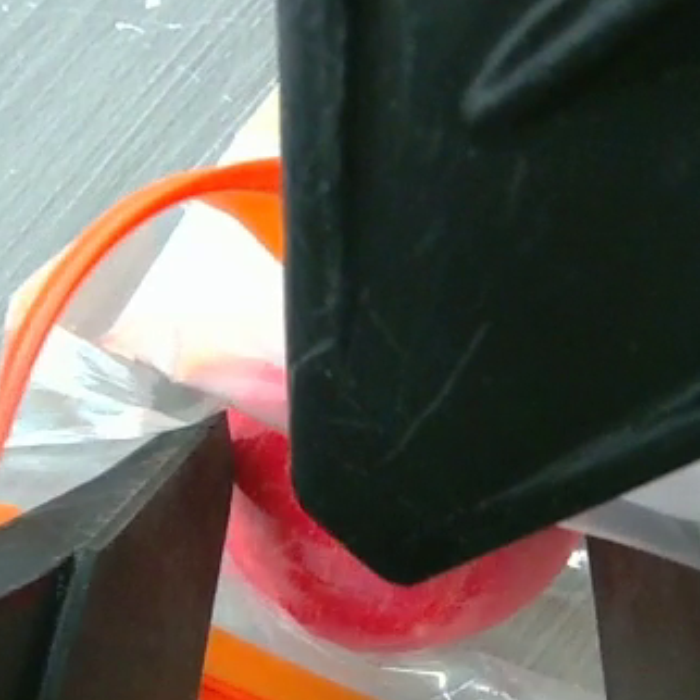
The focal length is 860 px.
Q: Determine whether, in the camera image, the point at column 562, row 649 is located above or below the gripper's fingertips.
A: Below
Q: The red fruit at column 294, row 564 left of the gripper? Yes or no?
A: Yes
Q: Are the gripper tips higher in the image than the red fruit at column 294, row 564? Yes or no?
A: Yes
